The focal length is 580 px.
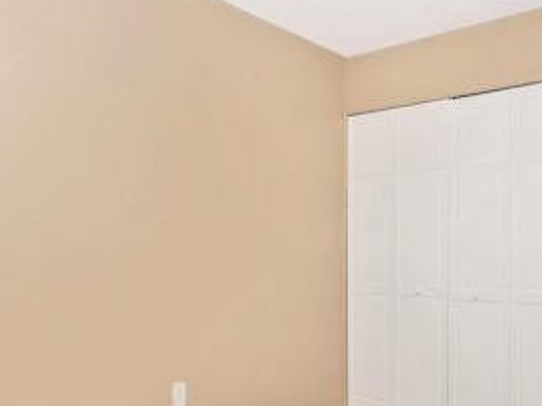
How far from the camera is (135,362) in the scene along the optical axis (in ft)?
9.12

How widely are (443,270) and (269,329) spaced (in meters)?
1.12

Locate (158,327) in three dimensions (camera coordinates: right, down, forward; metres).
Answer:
(-0.54, 0.62, 2.89)

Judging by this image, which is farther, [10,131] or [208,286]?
[208,286]

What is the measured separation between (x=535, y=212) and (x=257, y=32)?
1.86 m

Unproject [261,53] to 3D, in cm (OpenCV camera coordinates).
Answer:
(-3, -83, 353)

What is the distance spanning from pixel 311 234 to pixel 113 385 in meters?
1.57

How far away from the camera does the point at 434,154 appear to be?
3578mm

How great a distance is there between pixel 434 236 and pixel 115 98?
1.94 metres

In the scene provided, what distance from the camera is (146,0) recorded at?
3.01 metres

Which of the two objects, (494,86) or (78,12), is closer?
(78,12)

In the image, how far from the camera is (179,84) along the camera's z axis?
10.2 feet

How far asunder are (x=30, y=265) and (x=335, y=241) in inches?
78.2

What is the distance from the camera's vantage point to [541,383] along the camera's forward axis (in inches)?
115

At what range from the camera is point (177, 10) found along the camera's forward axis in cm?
313

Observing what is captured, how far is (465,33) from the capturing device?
11.4 feet

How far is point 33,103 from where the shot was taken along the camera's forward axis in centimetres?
259

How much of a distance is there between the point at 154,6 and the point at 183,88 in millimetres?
382

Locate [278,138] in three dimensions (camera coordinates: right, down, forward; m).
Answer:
(0.06, -0.36, 3.60)

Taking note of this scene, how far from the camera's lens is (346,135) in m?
4.08
